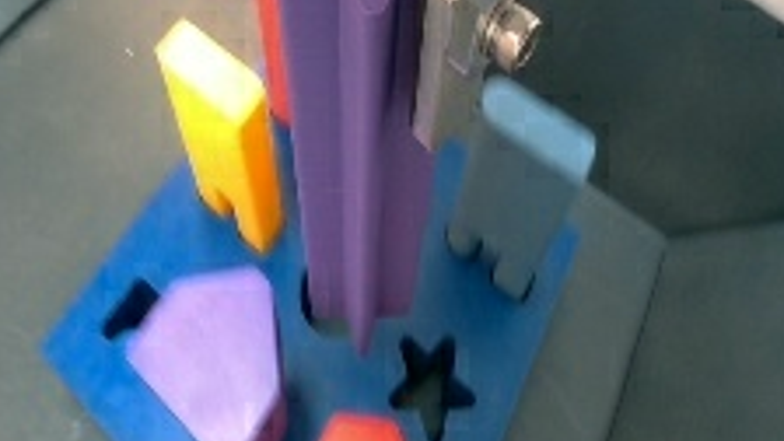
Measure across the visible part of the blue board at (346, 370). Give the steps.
True size ≈ 24.0 cm
Edge pixels: (100, 273), (507, 433)
Size in pixels = √((507 − 100)² + (433 − 273)²) = 437 px
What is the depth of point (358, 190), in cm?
15.3
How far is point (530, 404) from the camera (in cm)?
34.0
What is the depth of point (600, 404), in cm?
34.0
